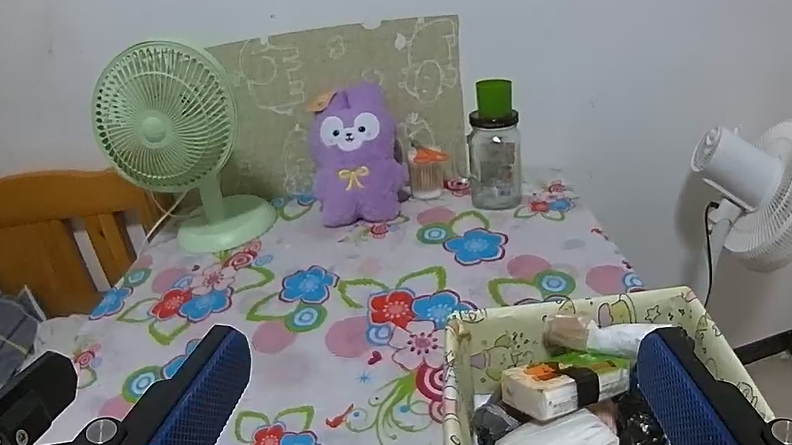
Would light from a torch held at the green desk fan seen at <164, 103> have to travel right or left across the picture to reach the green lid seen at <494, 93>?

right

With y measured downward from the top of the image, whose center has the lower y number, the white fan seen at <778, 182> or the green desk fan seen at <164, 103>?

the green desk fan

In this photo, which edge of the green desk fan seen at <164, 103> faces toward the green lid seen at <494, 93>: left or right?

right

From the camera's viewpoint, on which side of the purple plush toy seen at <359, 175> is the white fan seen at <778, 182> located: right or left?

right

